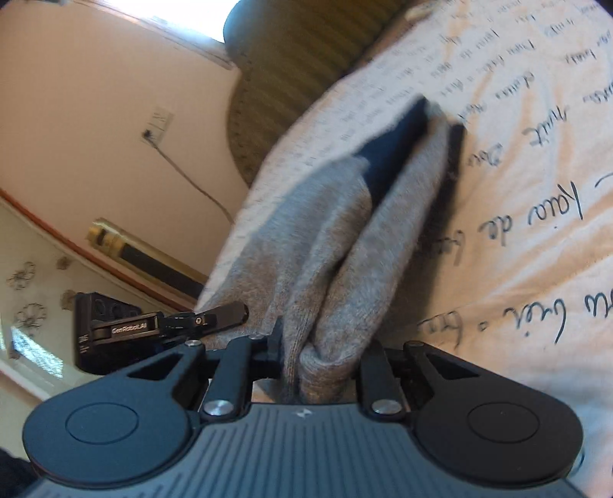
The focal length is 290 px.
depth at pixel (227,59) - 928 mm
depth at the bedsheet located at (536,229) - 113 mm
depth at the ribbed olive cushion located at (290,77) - 956 mm
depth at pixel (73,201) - 1048 mm
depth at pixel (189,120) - 1008 mm
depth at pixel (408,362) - 80 mm
